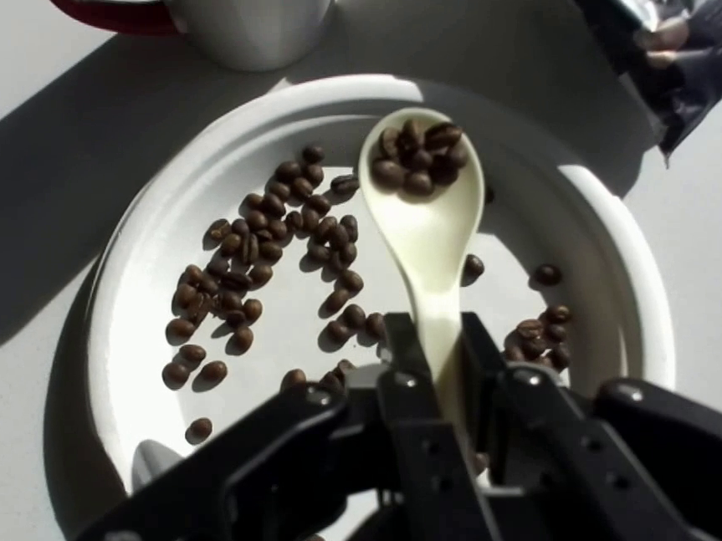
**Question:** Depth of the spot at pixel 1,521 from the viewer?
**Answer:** About 8.9 in from the camera.

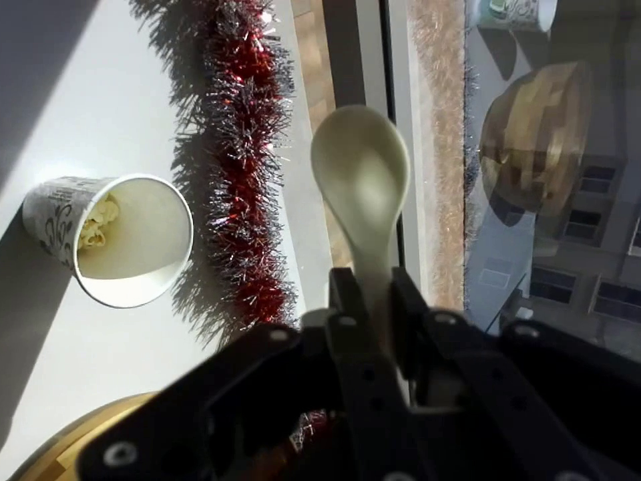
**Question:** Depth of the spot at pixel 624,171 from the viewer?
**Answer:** About 42.0 in from the camera.

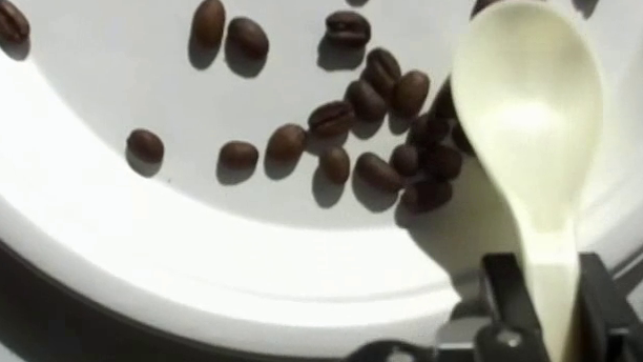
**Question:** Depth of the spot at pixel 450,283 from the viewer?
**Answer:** About 7.4 in from the camera.

